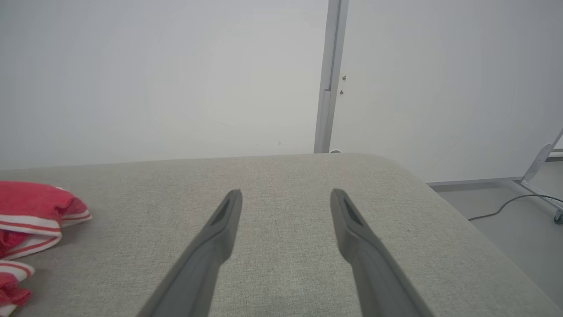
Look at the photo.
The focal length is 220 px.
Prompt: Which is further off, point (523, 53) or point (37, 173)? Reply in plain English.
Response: Point (523, 53) is deeper.

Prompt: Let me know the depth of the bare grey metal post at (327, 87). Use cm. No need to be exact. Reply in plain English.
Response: Maybe 64 cm.

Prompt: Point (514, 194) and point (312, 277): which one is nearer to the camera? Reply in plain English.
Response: The closer one is point (312, 277).

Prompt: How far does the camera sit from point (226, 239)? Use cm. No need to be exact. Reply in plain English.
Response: 9 cm, roughly.

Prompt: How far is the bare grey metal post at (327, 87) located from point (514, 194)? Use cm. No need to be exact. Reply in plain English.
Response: Around 130 cm, point to point.

